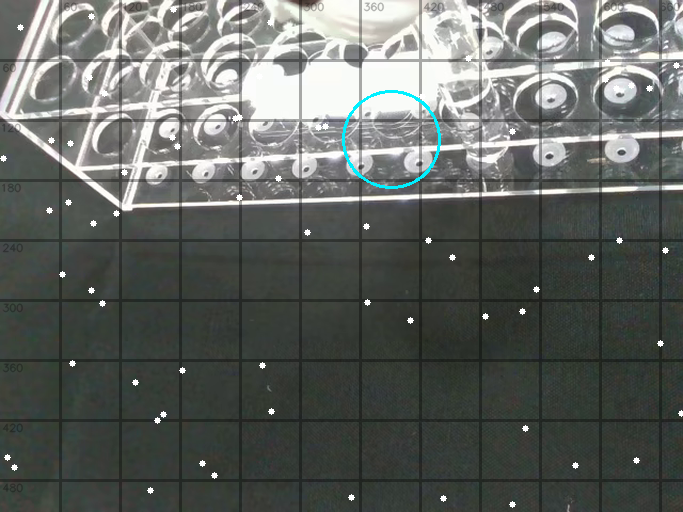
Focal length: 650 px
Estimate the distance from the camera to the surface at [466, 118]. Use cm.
The camera sees the surface at [466, 118] at a depth of 21.5 cm.
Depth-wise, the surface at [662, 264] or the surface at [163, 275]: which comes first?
Of the surface at [662, 264] and the surface at [163, 275], the one in front from the camera's view is the surface at [662, 264].
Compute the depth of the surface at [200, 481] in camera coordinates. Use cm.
Relative to the camera, the surface at [200, 481] sits at a depth of 22.8 cm.
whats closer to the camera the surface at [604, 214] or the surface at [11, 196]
The nearer to the camera, of the surface at [604, 214] and the surface at [11, 196], is the surface at [604, 214].
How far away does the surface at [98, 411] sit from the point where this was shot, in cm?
Looking through the camera, the surface at [98, 411] is about 25.2 cm away.
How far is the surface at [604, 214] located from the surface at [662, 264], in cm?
In the real scene, the surface at [604, 214] and the surface at [662, 264] are separated by 2.5 cm, point to point.
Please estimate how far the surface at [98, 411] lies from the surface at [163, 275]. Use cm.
Between the surface at [98, 411] and the surface at [163, 275], the distance is 5.8 cm.
